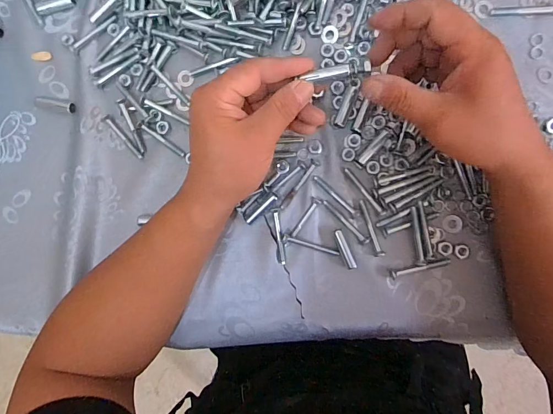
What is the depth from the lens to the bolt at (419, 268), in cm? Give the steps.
Edges: (389, 275), (450, 262)
Physical size across the line of sight ≈ 5.9 cm
Apparent size = √((450 - 389)² + (275 - 262)²) = 62 px
Focal length ≈ 360 px
Distance from the camera = focal length · physical size / apparent size = 360 · 5.9 / 62 = 34.3 cm
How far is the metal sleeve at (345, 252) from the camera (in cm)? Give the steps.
Edges: (335, 230), (353, 269)
Physical size across the line of sight ≈ 4.1 cm
Apparent size = √((353 - 335)² + (269 - 230)²) = 43 px
Distance from the camera = focal length · physical size / apparent size = 360 · 4.1 / 43 = 34.3 cm
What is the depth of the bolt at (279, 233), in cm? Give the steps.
Edges: (276, 208), (282, 265)
Physical size across the line of sight ≈ 5.5 cm
Apparent size = √((282 - 276)² + (265 - 208)²) = 57 px
Distance from the camera = focal length · physical size / apparent size = 360 · 5.5 / 57 = 34.7 cm
